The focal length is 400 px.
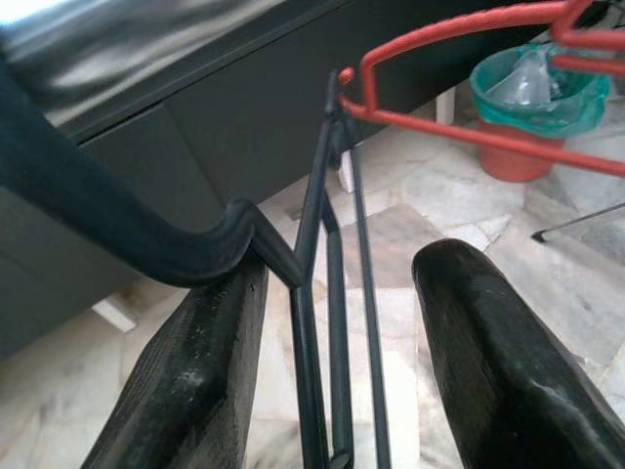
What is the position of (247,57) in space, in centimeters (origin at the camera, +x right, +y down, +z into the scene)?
(-12.1, -31.2, 69.0)

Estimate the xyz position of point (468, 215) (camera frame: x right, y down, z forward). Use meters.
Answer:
(0.389, -0.048, 1.005)

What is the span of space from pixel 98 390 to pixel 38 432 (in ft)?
0.479

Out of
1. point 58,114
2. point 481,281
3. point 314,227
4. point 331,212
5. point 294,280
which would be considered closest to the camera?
point 481,281

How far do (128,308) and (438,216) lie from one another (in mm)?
864

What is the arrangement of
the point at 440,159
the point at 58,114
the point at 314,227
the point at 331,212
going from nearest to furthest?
the point at 314,227 < the point at 331,212 < the point at 58,114 < the point at 440,159

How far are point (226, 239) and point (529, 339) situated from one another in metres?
0.053

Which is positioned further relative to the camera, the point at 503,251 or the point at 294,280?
the point at 503,251

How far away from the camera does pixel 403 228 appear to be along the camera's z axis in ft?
3.367

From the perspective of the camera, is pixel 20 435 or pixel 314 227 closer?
pixel 314 227

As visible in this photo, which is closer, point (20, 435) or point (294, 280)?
point (294, 280)

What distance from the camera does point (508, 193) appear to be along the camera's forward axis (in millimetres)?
1020

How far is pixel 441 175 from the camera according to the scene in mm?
1112

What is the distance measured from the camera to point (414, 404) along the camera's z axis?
759 mm

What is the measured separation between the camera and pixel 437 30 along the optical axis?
0.205 metres

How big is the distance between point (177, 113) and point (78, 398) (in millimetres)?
717

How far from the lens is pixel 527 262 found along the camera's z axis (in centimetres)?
88.9

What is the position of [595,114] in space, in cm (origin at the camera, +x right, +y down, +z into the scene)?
(59.0, -25.2, 82.6)

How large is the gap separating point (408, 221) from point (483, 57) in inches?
18.10

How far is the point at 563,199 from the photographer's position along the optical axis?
3.178 ft

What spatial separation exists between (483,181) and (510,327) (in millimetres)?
1099

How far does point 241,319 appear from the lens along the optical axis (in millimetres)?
68

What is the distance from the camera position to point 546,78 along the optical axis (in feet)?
2.983
